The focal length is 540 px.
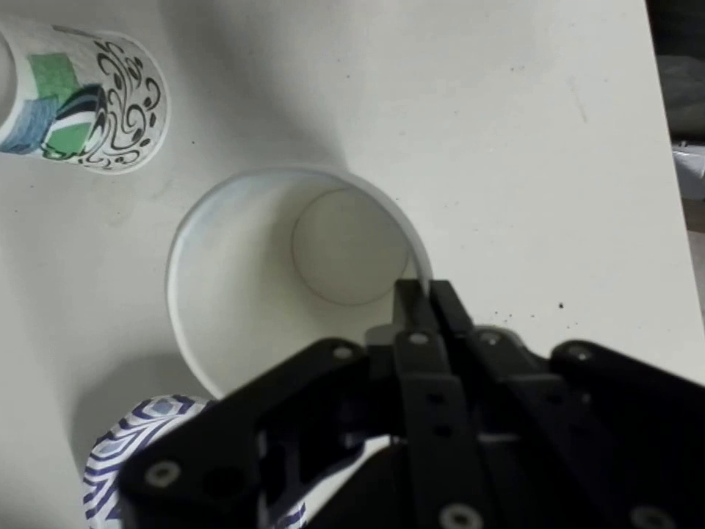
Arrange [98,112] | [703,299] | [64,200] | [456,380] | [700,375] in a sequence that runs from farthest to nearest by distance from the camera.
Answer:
[703,299]
[64,200]
[700,375]
[98,112]
[456,380]

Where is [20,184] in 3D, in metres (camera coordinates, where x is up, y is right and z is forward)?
(0.055, -0.226, 0.356)

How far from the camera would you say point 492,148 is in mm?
315

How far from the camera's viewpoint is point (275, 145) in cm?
33.0

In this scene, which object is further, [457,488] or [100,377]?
[100,377]

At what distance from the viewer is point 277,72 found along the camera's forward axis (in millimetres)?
323

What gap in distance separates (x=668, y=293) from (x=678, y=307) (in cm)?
1.0

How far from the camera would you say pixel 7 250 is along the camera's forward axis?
1.203 feet

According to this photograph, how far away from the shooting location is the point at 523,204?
31.9cm

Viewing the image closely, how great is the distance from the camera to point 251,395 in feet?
0.340

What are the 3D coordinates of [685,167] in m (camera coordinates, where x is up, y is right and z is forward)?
(0.181, 0.618, 1.040)

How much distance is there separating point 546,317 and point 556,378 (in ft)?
0.769

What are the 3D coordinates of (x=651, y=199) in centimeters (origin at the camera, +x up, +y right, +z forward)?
(3.6, 16.6, 31.0)

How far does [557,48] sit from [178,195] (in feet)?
0.789

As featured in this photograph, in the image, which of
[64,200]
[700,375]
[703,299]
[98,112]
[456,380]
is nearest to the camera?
[456,380]

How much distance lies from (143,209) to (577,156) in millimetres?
268

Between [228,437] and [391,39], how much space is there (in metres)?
0.275

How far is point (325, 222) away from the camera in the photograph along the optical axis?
0.888ft

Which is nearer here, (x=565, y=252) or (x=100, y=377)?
(x=565, y=252)

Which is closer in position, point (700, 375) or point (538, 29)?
point (538, 29)

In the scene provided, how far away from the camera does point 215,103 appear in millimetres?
331

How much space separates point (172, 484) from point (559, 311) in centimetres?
28.7

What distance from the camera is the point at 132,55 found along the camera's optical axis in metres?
0.310
